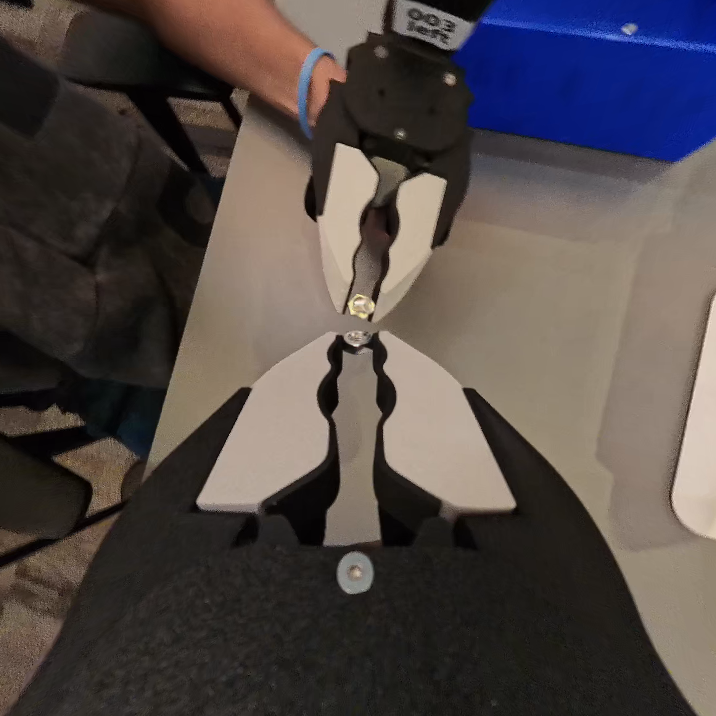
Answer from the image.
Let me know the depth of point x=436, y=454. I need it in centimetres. Its depth is about 7.4 cm.
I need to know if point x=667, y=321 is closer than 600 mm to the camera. Yep
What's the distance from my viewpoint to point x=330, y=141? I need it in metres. Roughly 0.171 m.
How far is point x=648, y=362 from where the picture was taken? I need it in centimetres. 28.0 cm, roughly.
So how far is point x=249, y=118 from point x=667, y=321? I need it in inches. My estimate is 18.3 in.
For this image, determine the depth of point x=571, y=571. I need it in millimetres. Estimated at 53 mm.
